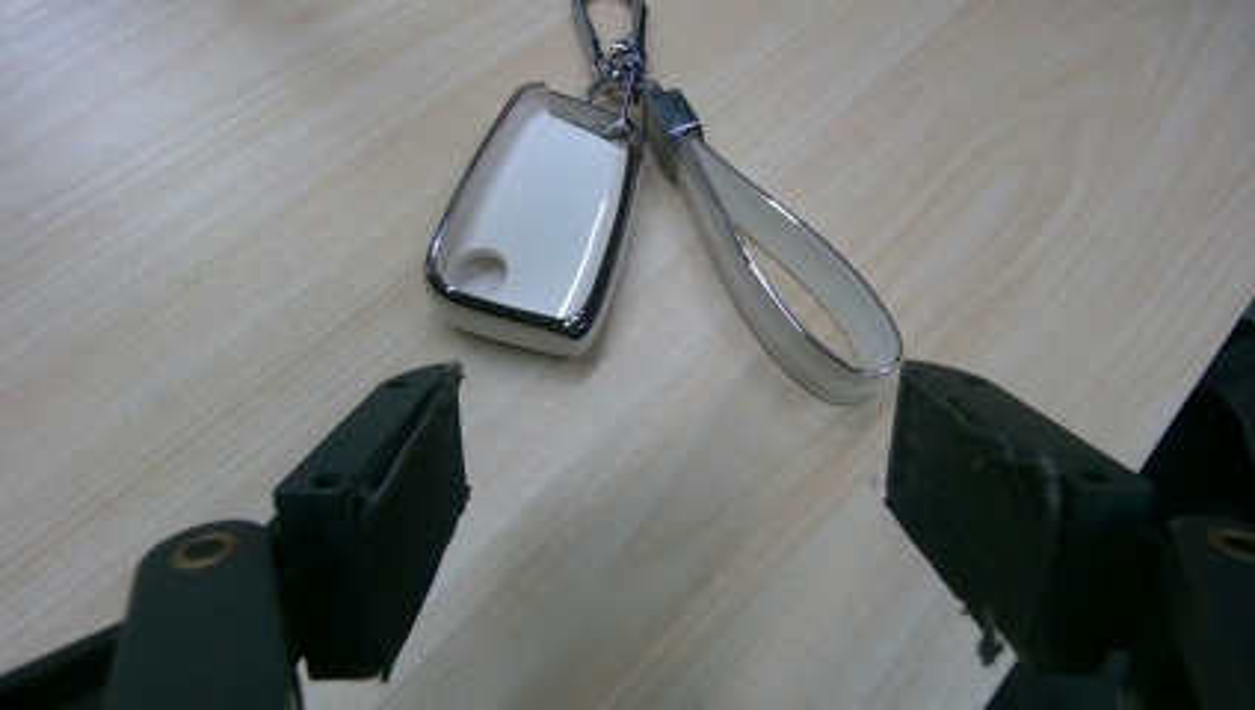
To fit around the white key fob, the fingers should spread 41mm.
